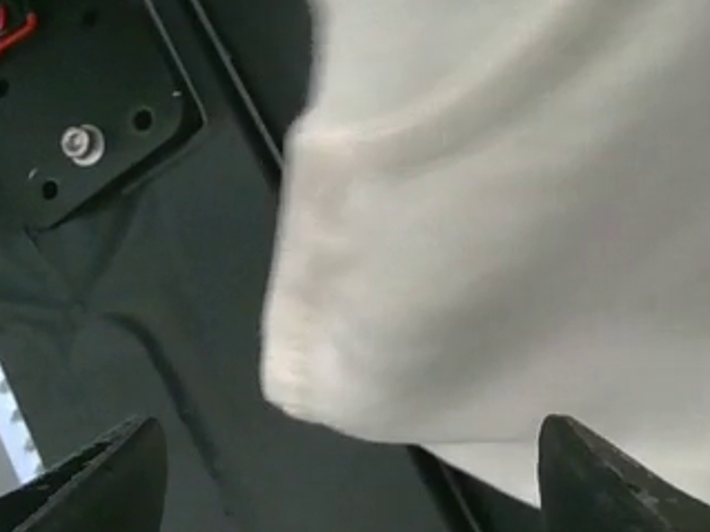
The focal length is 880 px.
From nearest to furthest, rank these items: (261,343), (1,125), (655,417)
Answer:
(655,417)
(261,343)
(1,125)

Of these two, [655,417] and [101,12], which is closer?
[655,417]

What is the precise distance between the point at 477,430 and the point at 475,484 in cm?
2.4

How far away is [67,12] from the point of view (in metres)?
0.288

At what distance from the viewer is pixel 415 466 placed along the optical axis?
0.244m

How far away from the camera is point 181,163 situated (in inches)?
10.87

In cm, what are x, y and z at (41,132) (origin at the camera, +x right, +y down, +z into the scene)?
(-10.2, -4.3, 28.9)

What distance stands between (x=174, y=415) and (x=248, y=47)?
0.117 metres

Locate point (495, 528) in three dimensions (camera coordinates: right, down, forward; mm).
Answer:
(39, 74, 239)

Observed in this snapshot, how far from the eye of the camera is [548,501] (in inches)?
5.53

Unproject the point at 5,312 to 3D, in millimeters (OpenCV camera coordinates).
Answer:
(-118, 16, 296)

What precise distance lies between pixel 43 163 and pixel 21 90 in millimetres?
26

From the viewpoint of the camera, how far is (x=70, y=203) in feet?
0.930

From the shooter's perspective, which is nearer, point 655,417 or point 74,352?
point 655,417

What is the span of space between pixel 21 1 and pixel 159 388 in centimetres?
13.4

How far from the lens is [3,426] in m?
0.295

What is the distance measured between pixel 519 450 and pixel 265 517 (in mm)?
81

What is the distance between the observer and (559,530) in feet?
0.430

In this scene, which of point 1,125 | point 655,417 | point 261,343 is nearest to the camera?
point 655,417

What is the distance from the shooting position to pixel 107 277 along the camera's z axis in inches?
11.12

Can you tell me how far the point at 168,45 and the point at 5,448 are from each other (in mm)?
145

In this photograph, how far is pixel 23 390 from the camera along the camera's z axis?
29.2 centimetres
